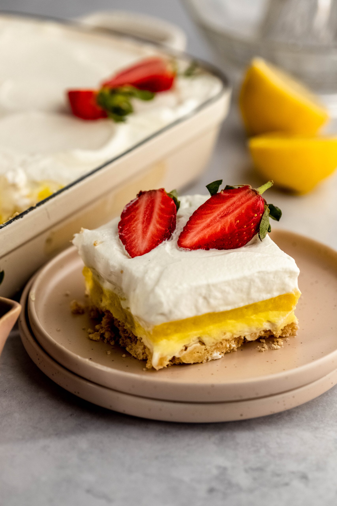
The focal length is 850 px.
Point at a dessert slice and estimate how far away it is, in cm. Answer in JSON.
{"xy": [190, 276], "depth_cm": 32.6}
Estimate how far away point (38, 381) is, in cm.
34.7
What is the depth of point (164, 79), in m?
0.490
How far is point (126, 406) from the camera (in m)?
0.318
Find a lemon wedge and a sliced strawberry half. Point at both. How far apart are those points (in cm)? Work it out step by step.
Lemon wedge: at (278, 102), depth: about 51.8 cm
Sliced strawberry half: at (228, 218), depth: about 34.1 cm
Gap across the image: about 8.8 cm
Depth gap = 51.8 - 34.1 = 17.7 cm
Distance = sqrt(gap across the image^2 + depth gap^2) = sqrt(8.8^2 + 17.7^2) = 19.8 cm
